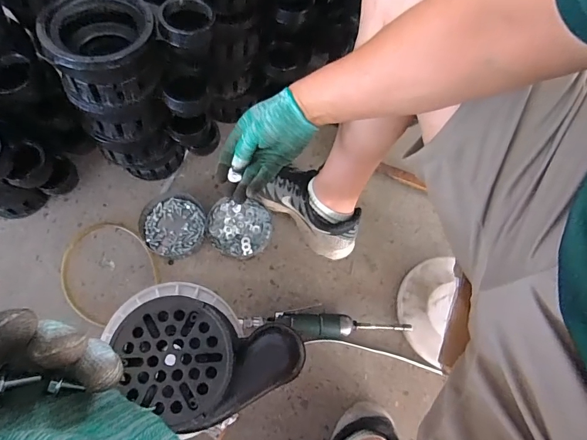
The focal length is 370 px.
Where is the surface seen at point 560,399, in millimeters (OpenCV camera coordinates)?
(200, 135, 294)

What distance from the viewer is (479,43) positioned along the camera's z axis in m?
0.32

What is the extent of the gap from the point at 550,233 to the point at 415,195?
0.45 meters

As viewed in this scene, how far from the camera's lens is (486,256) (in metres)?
0.43

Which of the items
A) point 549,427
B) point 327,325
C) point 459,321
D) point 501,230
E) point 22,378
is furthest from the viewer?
point 327,325

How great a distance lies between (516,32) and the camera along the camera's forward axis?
29.8cm

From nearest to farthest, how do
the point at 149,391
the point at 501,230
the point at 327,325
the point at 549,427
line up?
the point at 549,427, the point at 149,391, the point at 501,230, the point at 327,325

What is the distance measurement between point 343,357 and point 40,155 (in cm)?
64.3

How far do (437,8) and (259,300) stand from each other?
1.807ft

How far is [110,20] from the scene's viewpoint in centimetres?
51.5

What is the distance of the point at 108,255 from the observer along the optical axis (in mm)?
716

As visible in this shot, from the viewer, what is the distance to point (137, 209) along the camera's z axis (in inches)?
29.72

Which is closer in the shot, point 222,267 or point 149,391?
point 149,391

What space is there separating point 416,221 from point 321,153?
248 millimetres

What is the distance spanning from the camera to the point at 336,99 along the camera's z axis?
430mm

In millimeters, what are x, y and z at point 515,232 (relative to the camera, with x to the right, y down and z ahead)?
(228, 12, 398)

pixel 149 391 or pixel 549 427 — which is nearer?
pixel 549 427

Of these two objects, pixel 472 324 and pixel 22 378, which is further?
pixel 472 324

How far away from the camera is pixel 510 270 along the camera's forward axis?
1.257ft

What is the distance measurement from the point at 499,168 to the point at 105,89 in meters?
0.50

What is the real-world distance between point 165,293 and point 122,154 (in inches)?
11.49

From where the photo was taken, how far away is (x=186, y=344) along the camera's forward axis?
0.40 meters

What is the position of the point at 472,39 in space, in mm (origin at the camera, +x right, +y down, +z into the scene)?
(149, -152, 320)
